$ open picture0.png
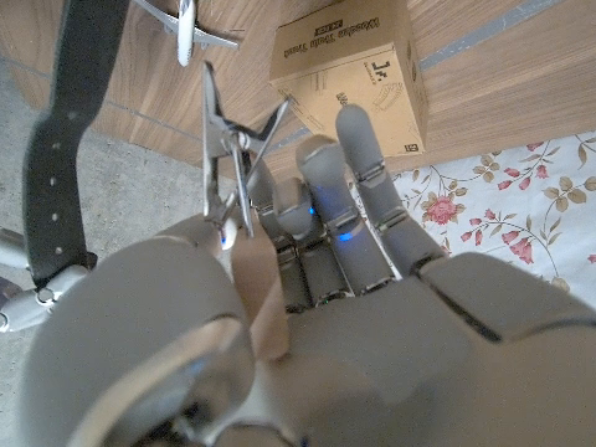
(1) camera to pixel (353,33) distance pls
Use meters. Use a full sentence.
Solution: Along the camera's viewing axis, pixel (353,33) is 0.268 metres out.
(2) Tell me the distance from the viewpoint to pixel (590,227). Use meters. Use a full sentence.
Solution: Relative to the camera, pixel (590,227) sits at a depth of 0.386 metres.
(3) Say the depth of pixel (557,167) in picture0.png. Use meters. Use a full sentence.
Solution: The z-distance from the camera to pixel (557,167) in picture0.png is 0.433 metres.
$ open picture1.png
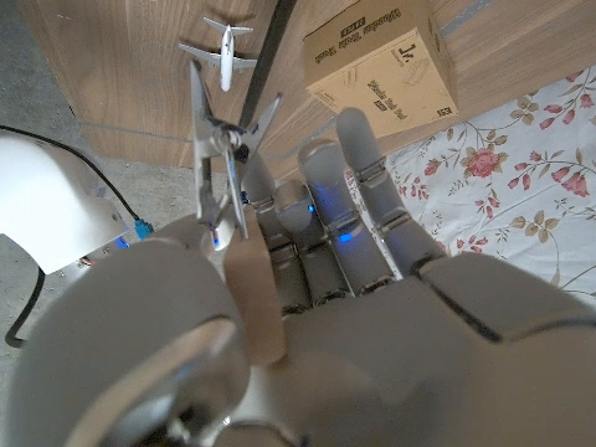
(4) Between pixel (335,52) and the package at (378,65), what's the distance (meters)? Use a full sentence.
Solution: Pixel (335,52) and the package at (378,65) sit about 0.054 metres from each other.
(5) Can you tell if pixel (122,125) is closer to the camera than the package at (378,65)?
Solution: No
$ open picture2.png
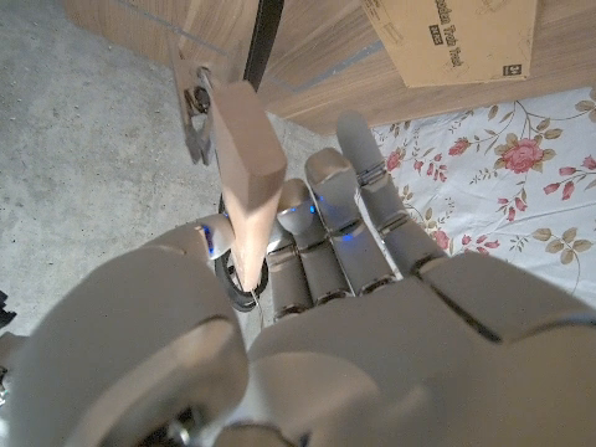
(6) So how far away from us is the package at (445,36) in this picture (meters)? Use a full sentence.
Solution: The camera depth at the package at (445,36) is 0.297 metres.
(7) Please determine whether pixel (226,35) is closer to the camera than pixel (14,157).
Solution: Yes
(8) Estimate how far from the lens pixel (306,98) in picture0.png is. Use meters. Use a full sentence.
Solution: Pixel (306,98) in picture0.png appears at a camera distance of 0.336 metres.
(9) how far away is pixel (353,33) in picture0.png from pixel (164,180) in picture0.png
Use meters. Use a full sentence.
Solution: The segment joining pixel (164,180) in picture0.png and pixel (353,33) in picture0.png has a length of 0.751 metres.
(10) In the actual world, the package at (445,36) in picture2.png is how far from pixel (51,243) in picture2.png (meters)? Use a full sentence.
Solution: The actual distance between the package at (445,36) in picture2.png and pixel (51,243) in picture2.png is close to 0.887 metres.
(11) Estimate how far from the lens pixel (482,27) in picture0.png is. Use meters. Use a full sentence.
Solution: The camera sees pixel (482,27) in picture0.png at a depth of 0.287 metres.
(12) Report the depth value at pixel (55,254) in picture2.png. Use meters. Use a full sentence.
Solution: Pixel (55,254) in picture2.png sits 0.693 metres from the camera.
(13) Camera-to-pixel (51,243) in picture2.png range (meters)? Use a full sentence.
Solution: Pixel (51,243) in picture2.png lies at roughly 0.687 metres from the camera.
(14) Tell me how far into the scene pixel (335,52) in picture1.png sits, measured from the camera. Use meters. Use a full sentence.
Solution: The estimated depth of pixel (335,52) in picture1.png from the camera is 0.332 metres.
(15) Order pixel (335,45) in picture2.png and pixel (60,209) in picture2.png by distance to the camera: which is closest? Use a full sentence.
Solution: Between pixel (335,45) in picture2.png and pixel (60,209) in picture2.png, the lens is nearest to pixel (335,45) in picture2.png.
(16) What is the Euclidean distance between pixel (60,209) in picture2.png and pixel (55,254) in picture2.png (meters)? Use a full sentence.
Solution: Measured point to point, pixel (60,209) in picture2.png and pixel (55,254) in picture2.png are 0.103 metres apart.
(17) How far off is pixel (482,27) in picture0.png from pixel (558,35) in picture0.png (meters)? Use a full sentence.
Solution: Pixel (558,35) in picture0.png and pixel (482,27) in picture0.png sit about 0.074 metres from each other.
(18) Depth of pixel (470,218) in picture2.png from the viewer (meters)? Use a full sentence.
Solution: The distance from the camera to pixel (470,218) in picture2.png is 0.551 metres.
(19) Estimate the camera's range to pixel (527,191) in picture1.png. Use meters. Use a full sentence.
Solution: The depth of pixel (527,191) in picture1.png is 0.503 metres.
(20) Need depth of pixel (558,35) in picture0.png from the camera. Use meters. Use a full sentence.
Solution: Seen from the camera, pixel (558,35) in picture0.png lies at a depth of 0.279 metres.
